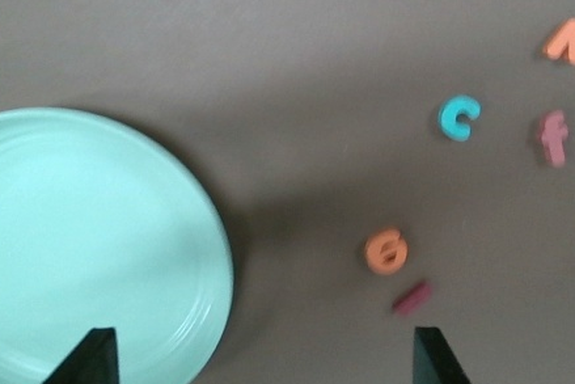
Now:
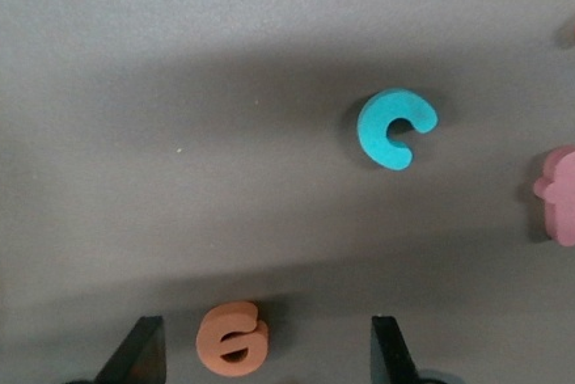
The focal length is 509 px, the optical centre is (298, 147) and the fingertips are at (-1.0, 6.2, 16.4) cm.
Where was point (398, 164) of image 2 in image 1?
[464, 137]
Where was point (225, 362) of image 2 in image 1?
[385, 263]
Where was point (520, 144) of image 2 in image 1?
[524, 115]
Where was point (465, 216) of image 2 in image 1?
[502, 160]
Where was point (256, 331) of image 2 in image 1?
[399, 244]
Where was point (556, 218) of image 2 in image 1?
[550, 152]
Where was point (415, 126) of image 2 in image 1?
[469, 115]
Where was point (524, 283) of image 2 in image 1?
[539, 192]
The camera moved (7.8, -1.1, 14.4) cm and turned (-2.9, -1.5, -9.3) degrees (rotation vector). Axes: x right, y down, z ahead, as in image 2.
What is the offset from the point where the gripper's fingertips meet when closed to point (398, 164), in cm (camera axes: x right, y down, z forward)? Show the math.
Match in image 1: (464, 137)
Lens distortion: small
Without the rotation = (464, 137) rotated by (2.9, 1.5, 9.3) degrees = (481, 139)
Shift in x = 481 - 398 = 83 px
Pixels from centre = 481 - 298 = 183 px
Depth = (focal length * move right - pixels from centre * move ahead) / shift = (509 * 7.8 - 183 * 14.4) / 83 = (3970.2 - 2635.2) / 83 = 1335 / 83 = 16.1 cm
Right of the camera = (x - centre x) * depth / focal length = (398 - 298) * 16.1 / 509 = 3.2 cm
Down from the camera = (y - centre y) * depth / focal length = (164 - 147) * 16.1 / 509 = 0.5 cm
From the fingertips = (right, down, depth) - fingertips = (3.2, 0.5, 16.1) - (-1.0, 6.2, 16.4) = (4.2, -5.7, -0.3) cm
Between the fingers? no
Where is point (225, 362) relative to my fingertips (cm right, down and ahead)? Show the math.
Match in image 1: (385, 263)
Lens distortion: small
Without the rotation = (385, 263) rotated by (2.9, 1.5, 9.3) degrees = (380, 250)
Shift in x = 380 - 225 = 155 px
Pixels from centre = 380 - 298 = 82 px
Depth = (focal length * move right - pixels from centre * move ahead) / shift = (509 * 7.8 - 82 * 14.4) / 155 = (3970.2 - 1180.8) / 155 = 2789.4 / 155 = 18.0 cm
Right of the camera = (x - centre x) * depth / focal length = (225 - 298) * 18.0 / 509 = -2.6 cm
Down from the camera = (y - centre y) * depth / focal length = (362 - 147) * 18.0 / 509 = 7.6 cm
From the fingertips = (right, down, depth) - fingertips = (-2.6, 7.6, 18.0) - (-1.0, 6.2, 16.4) = (-1.6, 1.4, 1.6) cm
Between the fingers? maybe
